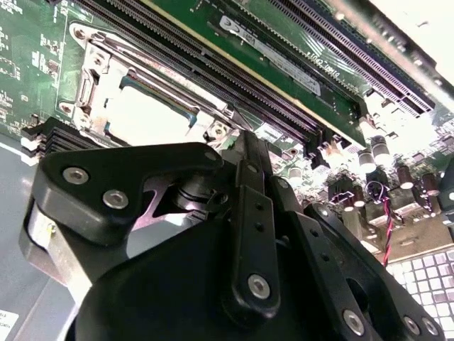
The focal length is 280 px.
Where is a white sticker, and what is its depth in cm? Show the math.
Location: (301, 77)
Endpoints: (221, 20), (320, 90)
Size in the image = sqrt((320 - 221)^2 + (90 - 20)^2) = 121 px
Physical size: about 4.8 cm
Distance = focal length * physical size / size in the image = 280 * 4.8 / 121 = 11.1 cm
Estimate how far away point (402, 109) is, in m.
0.134
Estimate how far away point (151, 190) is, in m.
0.099
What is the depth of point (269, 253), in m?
0.076
